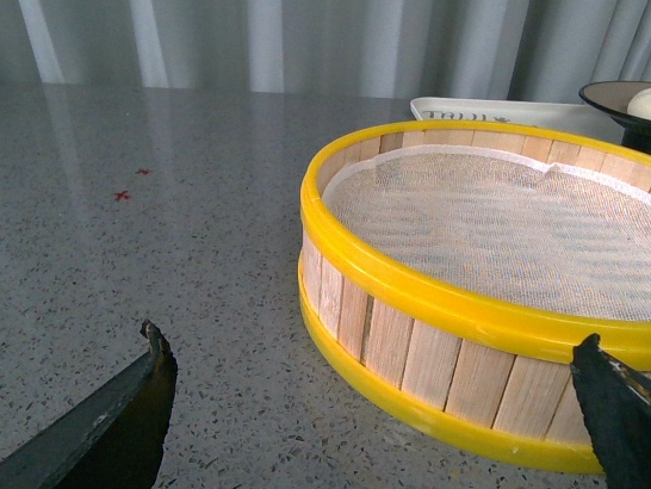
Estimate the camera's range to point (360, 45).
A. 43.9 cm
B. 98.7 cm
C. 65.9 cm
C.
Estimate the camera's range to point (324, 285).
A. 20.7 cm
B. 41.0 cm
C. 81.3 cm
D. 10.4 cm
A.
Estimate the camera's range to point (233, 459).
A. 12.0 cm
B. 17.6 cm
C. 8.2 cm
B.
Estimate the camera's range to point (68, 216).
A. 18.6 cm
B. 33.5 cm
B.
